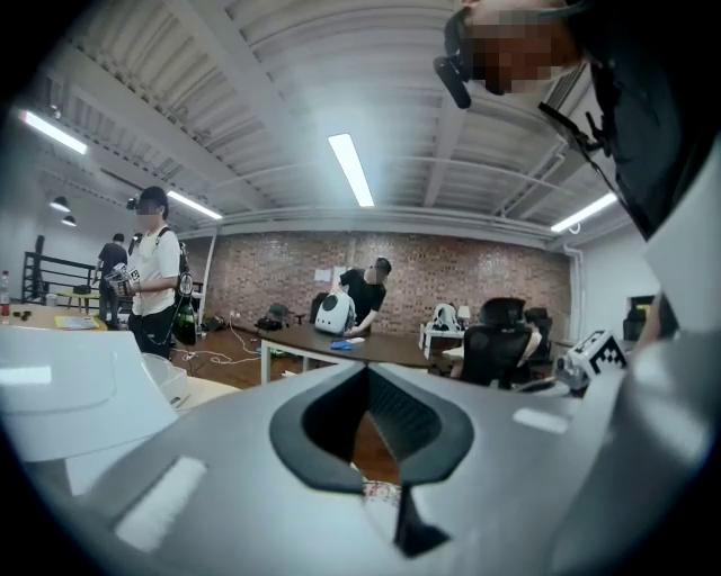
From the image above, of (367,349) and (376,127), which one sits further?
(376,127)

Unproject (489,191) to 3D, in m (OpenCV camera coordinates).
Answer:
(2.052, -1.451, 2.198)

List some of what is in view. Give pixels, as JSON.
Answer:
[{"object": "plate", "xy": [377, 489]}]

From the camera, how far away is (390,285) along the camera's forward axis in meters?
2.914

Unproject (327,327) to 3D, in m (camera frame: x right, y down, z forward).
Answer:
(-0.311, 0.411, 1.432)

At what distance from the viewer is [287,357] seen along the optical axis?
241.8 centimetres

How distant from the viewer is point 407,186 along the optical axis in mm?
2501

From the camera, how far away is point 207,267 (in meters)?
3.497

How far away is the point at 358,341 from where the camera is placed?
130.9 cm

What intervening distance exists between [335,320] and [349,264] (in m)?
1.754

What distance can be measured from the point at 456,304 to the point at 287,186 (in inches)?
144.70

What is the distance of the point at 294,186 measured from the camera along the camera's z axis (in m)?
2.716

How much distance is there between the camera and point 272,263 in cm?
331.4

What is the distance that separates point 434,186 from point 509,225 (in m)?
1.613

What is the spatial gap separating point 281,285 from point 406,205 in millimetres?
2930

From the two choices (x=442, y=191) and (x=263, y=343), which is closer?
(x=263, y=343)

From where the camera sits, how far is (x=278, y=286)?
3.226m

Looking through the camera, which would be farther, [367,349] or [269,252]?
[269,252]
